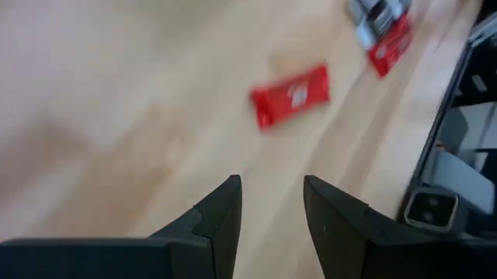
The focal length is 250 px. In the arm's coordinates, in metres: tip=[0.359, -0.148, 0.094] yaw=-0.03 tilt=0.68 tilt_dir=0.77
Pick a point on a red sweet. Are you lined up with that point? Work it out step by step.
Red sweet: at (289, 97)
Going straight down, the gripper lands at: (204, 180)
Offset right in the picture: about 0.069 m
Offset up in the picture: about 0.071 m
Picture right, in the arm's axes = (cos(yaw), sin(yaw)) = (cos(-0.03), sin(-0.03)) = (1.000, -0.030)
Picture up, in the arm's axes = (-sin(yaw), cos(yaw)) = (0.030, 1.000)
Move = offset right * picture right + offset up * picture up = 0.069 * (1.000, -0.030) + 0.071 * (0.030, 1.000) = (0.071, 0.069) m
New position = tip + move = (0.359, -0.148) + (0.071, 0.069) = (0.430, -0.079) m
Length of the move = sqrt(0.071^2 + 0.069^2) = 0.099 m
Lined up (within 0.02 m)? 0.099 >= 0.02, so no
